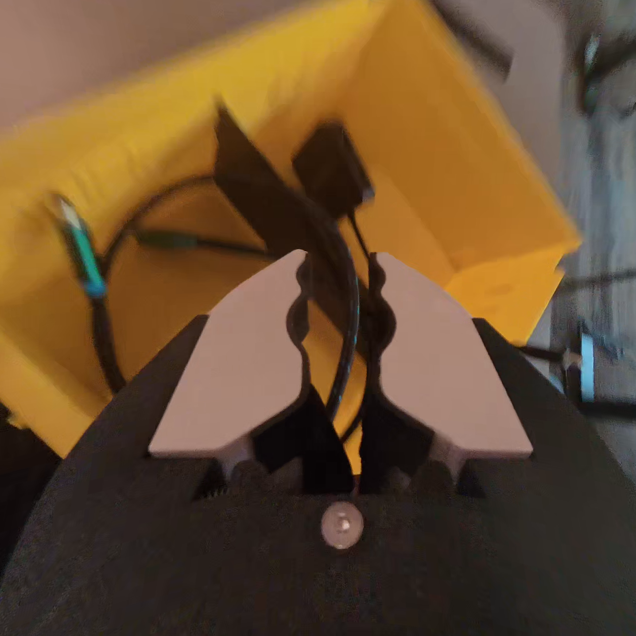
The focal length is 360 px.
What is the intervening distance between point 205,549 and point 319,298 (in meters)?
0.200

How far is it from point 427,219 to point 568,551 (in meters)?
0.287

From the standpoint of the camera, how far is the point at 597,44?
75.19 inches

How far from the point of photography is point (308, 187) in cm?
26.0

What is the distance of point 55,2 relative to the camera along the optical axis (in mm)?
218

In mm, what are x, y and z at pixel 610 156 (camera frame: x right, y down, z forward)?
(1662, -916, 1806)

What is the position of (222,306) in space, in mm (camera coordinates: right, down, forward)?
(-25, -4, 100)

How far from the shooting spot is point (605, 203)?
172.0 cm

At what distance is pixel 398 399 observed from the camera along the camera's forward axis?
2.91 inches

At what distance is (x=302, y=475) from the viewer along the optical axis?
0.150 m

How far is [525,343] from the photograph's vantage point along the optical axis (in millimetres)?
201

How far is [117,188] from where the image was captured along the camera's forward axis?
0.575 ft

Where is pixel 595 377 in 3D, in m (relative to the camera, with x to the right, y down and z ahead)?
(1.210, 0.249, 1.502)

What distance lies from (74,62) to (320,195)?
17.5 centimetres

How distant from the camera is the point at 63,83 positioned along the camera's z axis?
8.54 inches

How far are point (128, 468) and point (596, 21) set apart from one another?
3.234 metres

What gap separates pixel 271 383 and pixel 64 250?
6.66 inches
